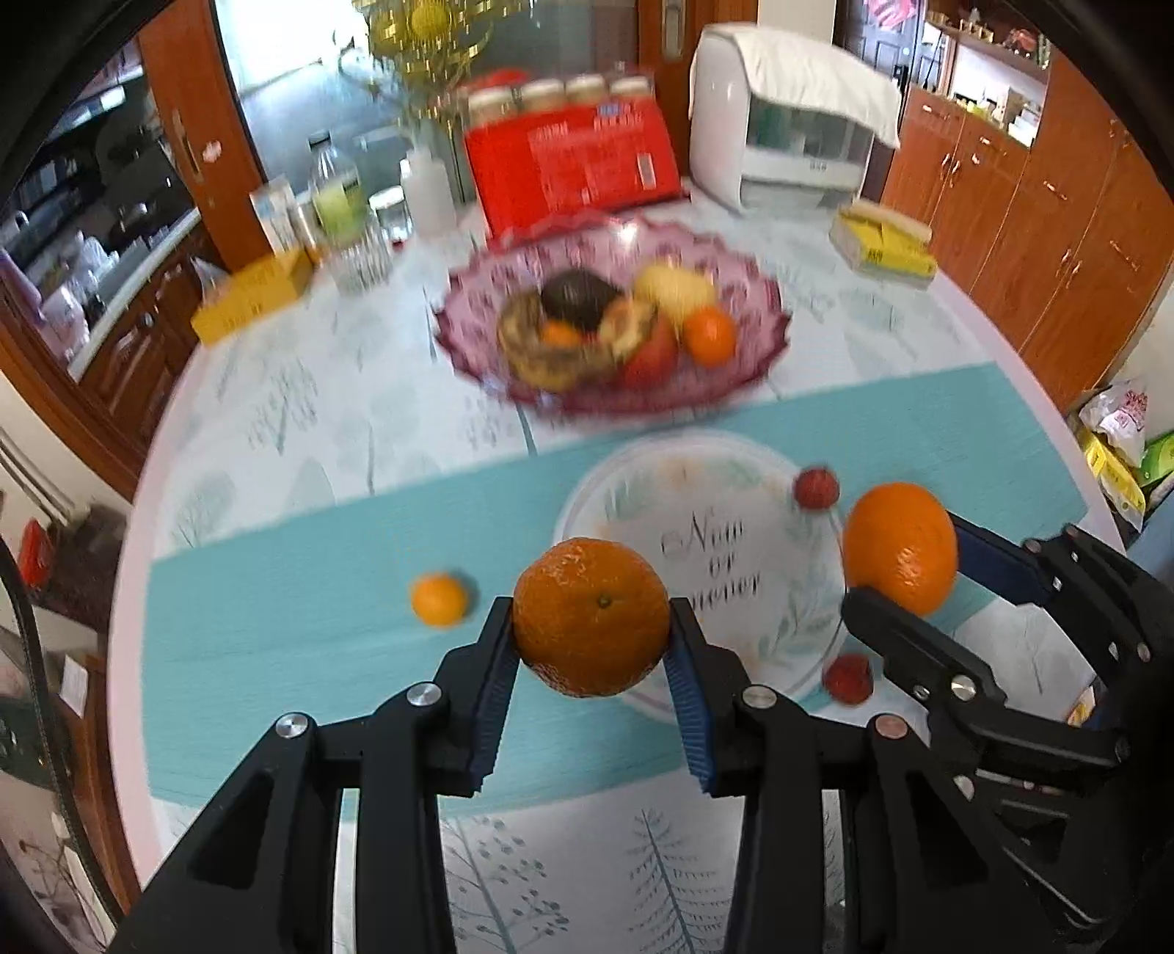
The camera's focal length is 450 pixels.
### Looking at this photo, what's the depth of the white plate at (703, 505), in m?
0.299m, roughly.

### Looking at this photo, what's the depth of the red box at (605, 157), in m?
0.444m, roughly.

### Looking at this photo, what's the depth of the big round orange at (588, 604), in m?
0.095m, roughly.

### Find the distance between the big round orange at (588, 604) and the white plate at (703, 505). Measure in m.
Somewhere around 0.219m.

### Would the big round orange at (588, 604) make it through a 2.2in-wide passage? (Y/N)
Y

